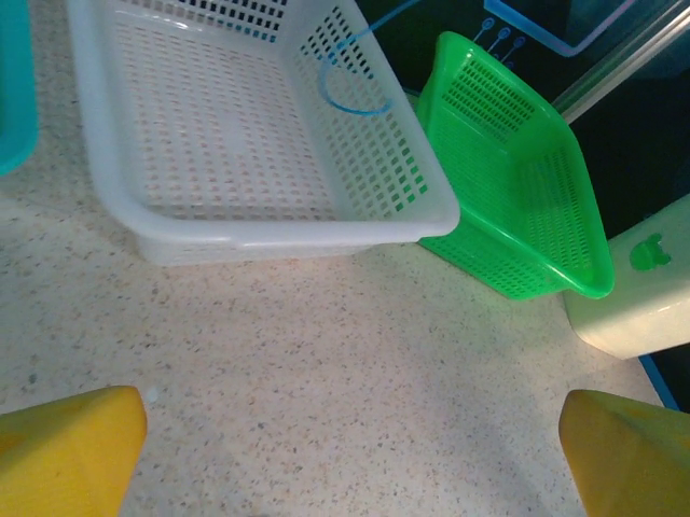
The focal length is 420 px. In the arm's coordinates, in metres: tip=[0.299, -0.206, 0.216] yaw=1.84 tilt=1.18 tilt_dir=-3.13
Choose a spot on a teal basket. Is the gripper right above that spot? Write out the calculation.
Teal basket: at (17, 88)
Where the gripper would land: (159, 499)
Offset right in the picture ≈ -0.128 m
Offset up in the picture ≈ 0.153 m
Picture right, in the arm's axes = (cos(yaw), sin(yaw)) = (cos(1.84), sin(1.84)) = (-0.266, 0.964)
Picture up, in the arm's axes = (-sin(yaw), cos(yaw)) = (-0.964, -0.266)
Move = offset right × picture right + offset up × picture up = -0.128 × (-0.266, 0.964) + 0.153 × (-0.964, -0.266) = (-0.113, -0.164) m
New position = tip + move = (0.299, -0.206) + (-0.113, -0.164) = (0.186, -0.370) m
Distance to move = √((-0.113)² + (-0.164)²) = 0.199 m
Lined up (within 0.02 m)? 0.199 ≥ 0.02, so no
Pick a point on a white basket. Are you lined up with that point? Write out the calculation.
White basket: at (221, 156)
Where the gripper would land: (159, 499)
Offset right in the picture ≈ -0.020 m, ignoring height (the point only appears right of the landing spot because of the viewpoint)
Offset up in the picture ≈ 0.265 m
Picture right, in the arm's axes = (cos(yaw), sin(yaw)) = (cos(1.84), sin(1.84)) = (-0.266, 0.964)
Picture up, in the arm's axes = (-sin(yaw), cos(yaw)) = (-0.964, -0.266)
Move = offset right × picture right + offset up × picture up = -0.020 × (-0.266, 0.964) + 0.265 × (-0.964, -0.266) = (-0.250, -0.090) m
New position = tip + move = (0.299, -0.206) + (-0.250, -0.090) = (0.049, -0.296) m
Distance to move = √((-0.250)² + (-0.090)²) = 0.266 m
Lined up (within 0.02 m)? 0.266 ≥ 0.02, so no
